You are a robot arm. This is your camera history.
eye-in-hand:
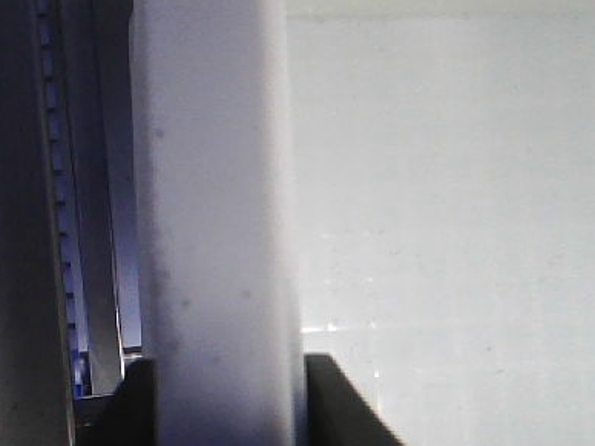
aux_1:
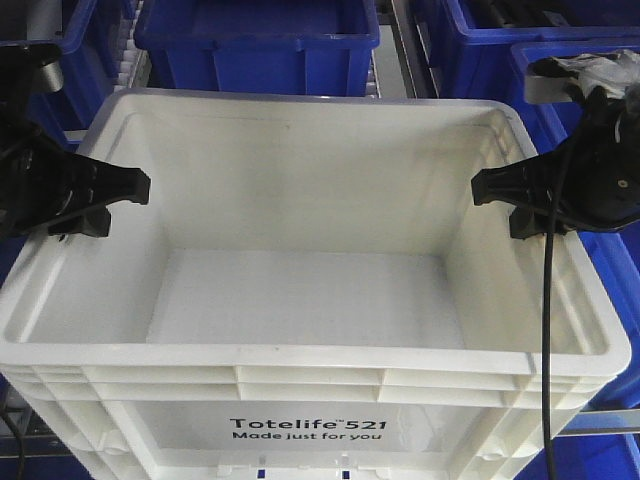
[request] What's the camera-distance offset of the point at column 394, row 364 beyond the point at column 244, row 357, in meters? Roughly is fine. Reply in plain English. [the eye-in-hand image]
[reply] The range offset of the point at column 394, row 364 beyond the point at column 244, row 357 is 0.23 metres.
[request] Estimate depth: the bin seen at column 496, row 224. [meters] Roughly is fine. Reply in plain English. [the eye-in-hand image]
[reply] The z-distance from the camera to the bin seen at column 496, row 224 is 0.30 metres.
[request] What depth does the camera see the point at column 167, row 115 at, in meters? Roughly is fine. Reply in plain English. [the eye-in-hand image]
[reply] The range from the camera to the point at column 167, row 115 is 0.09 metres.
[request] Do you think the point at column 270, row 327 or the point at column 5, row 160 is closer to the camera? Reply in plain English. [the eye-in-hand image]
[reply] For the point at column 270, row 327 versus the point at column 5, row 160, closer to the camera is the point at column 270, row 327.
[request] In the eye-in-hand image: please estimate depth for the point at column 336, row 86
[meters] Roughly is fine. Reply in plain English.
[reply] The camera depth at the point at column 336, row 86 is 0.31 metres.
